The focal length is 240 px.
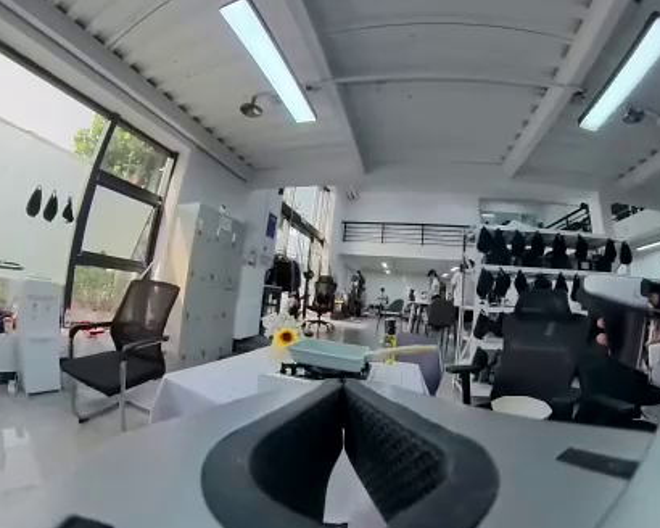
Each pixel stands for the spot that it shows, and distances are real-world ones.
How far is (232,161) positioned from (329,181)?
4.819 ft

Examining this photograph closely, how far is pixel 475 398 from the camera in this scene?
198.5cm

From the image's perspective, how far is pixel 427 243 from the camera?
15.864ft

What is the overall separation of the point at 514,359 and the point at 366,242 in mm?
4177

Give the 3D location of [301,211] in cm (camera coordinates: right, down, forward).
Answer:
(-59.8, -110.6, 505.2)

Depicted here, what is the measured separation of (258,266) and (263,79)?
7.997 feet

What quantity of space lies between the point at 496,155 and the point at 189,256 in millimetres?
3756

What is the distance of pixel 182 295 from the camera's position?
2.305 meters

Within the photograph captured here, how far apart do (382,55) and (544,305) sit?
6.934 ft

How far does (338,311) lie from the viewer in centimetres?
539.7

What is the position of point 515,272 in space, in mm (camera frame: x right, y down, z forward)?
(1847, 96, 2061)

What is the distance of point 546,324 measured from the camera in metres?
1.082

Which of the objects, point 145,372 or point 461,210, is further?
point 461,210

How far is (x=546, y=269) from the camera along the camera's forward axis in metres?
1.956

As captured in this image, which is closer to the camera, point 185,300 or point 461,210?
point 185,300

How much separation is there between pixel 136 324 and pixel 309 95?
7.898ft

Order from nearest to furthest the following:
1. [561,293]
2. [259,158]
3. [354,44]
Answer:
[561,293] → [354,44] → [259,158]

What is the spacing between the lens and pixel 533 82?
1.353 metres

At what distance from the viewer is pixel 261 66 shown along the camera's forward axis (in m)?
1.385

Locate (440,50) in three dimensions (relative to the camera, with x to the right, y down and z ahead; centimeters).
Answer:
(82.7, -162.6, 138.3)

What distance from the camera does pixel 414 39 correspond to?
1.337m

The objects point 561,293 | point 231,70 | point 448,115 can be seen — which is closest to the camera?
point 561,293
